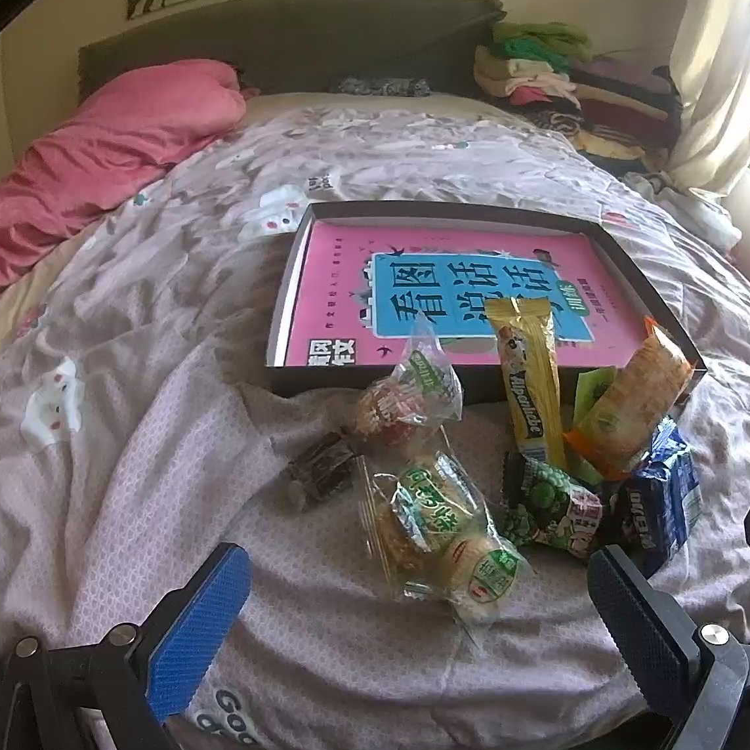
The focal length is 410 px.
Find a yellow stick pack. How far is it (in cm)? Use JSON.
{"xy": [530, 382], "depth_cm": 20.7}
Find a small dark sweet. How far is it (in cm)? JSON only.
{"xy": [323, 471], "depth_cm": 19.1}
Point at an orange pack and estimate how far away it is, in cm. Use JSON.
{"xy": [635, 389], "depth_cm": 20.4}
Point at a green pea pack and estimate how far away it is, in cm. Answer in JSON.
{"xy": [546, 507], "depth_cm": 19.3}
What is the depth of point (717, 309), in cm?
34.7
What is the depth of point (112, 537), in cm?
14.1
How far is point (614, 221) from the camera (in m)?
0.48
